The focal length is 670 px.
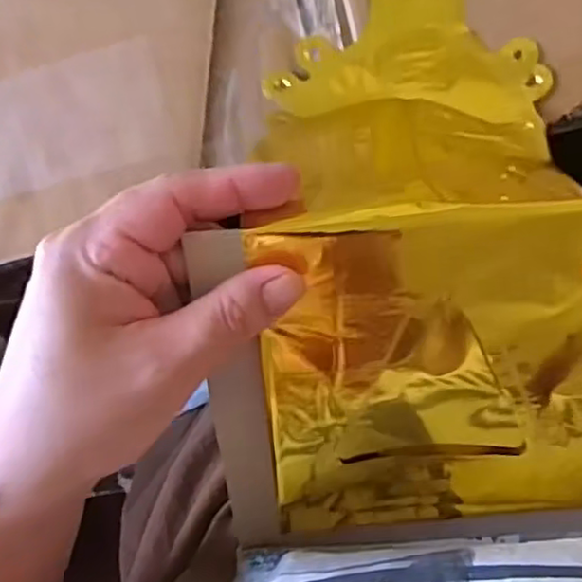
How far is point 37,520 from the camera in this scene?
0.780 feet

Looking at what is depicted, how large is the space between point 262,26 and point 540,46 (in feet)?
0.401

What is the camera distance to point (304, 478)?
265 mm

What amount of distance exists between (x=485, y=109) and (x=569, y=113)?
38 millimetres

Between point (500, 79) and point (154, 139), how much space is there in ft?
0.510

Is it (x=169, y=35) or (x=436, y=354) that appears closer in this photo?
(x=436, y=354)

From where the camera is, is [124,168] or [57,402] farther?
[124,168]

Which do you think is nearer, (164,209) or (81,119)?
(164,209)

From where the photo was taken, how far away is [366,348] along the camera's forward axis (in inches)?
9.60

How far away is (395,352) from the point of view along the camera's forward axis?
0.246 metres

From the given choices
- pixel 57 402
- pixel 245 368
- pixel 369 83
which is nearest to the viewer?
pixel 57 402

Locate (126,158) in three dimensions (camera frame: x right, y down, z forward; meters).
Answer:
(-0.074, -0.058, 0.317)

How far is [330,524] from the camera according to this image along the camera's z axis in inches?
11.44

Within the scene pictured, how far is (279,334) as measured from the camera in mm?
239

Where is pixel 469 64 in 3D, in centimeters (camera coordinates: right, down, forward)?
(7.9, -9.7, 30.2)

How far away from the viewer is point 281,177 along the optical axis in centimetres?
23.3

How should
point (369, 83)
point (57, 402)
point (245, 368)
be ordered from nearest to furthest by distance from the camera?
point (57, 402) → point (245, 368) → point (369, 83)

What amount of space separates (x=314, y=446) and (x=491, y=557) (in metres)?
0.079

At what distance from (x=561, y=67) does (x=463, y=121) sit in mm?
52

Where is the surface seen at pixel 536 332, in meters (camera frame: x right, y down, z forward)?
(0.090, 0.016, 0.242)

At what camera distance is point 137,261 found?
219mm

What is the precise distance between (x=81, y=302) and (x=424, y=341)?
0.120 metres

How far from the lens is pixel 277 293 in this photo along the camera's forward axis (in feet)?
0.736
